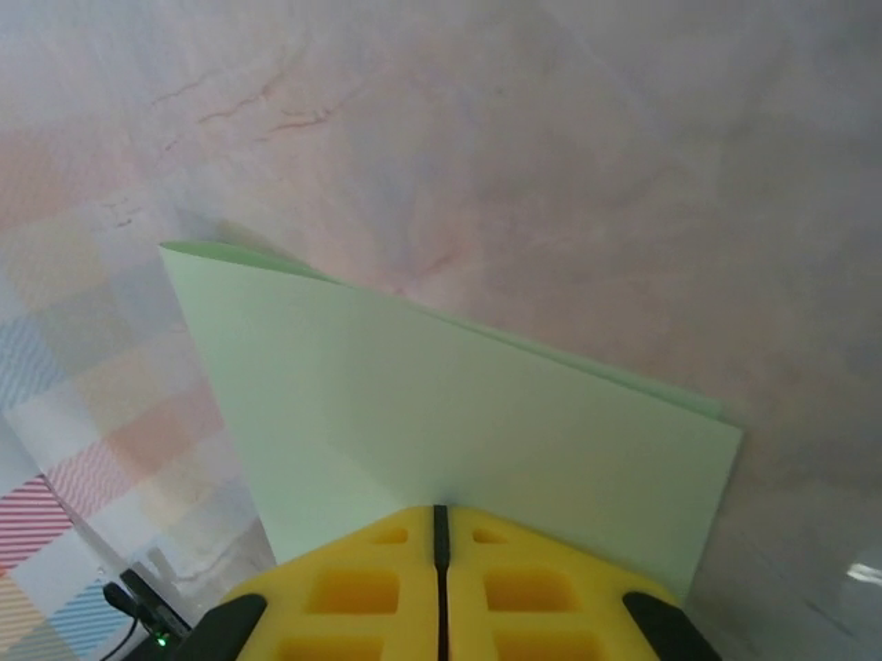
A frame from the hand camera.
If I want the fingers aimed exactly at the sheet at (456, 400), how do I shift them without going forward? Right: 2 millimetres / up: 31 millimetres.
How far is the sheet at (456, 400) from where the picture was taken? ~75 millimetres.
